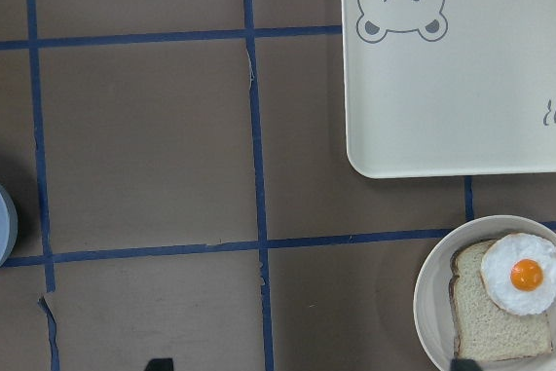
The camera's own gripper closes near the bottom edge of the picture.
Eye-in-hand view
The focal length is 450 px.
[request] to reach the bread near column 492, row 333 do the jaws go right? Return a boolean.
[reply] True
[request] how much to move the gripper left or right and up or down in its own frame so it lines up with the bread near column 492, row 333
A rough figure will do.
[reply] Right: 23 centimeters, down: 12 centimeters
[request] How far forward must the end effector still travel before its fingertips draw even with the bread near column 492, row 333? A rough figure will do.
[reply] 34 centimeters
